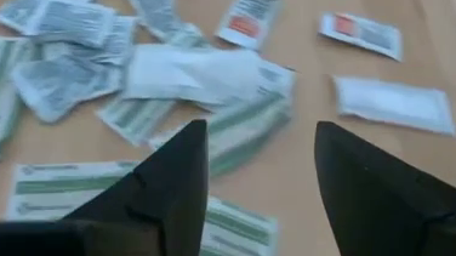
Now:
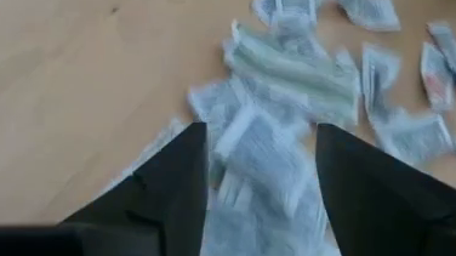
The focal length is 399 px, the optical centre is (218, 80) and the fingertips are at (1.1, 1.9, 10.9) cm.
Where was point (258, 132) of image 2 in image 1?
[55, 11]
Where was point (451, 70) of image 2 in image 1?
out of view
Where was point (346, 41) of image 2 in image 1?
out of view
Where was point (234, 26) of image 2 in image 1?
out of view
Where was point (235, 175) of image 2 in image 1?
[53, 43]
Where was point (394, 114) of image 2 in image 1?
out of view
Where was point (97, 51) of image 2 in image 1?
out of view
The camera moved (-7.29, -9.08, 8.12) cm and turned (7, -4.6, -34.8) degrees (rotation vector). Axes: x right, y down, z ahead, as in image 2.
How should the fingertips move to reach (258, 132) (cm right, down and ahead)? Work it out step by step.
In image 1: (55, 11)
Lens distortion: small
Corrected for the turn = (55, 11) rotated by (-7, 4.6, 34.8) degrees = (144, -9)
Disparity in y = -9 - 132 = -141 px
Pixels from centre = -9 - 80 = -89 px
Depth = (focal length × move down - pixels from centre × move ahead) / disparity = (399 × (-9.08) - (-89) × 8.12) / (-141) = (-3622.92 - (-722.68)) / (-141) = -2900.24 / (-141) = 20.6 cm
Right of the camera = (x - centre x) × depth / focal length = (258 - 218) × 20.6 / 399 = 2.1 cm
Down from the camera = (y - centre y) × depth / focal length = (132 - 80) × 20.6 / 399 = 2.7 cm
Offset = (right, down, depth) - fingertips = (2.1, 2.7, 20.6) - (1.1, 1.9, 10.9) = (1.0, 0.8, 9.7) cm
Between the fingers? no
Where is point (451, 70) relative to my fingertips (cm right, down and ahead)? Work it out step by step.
In image 1: out of view, so can't triangulate
Depth ≈ 30.7 cm
Right of the camera ≈ 18.1 cm
Down from the camera ≈ -0.7 cm
Offset = (right, down, depth) - fingertips = (18.1, -0.7, 30.7) - (1.1, 1.9, 10.9) = (17.0, -2.6, 19.8) cm
Between the fingers? no
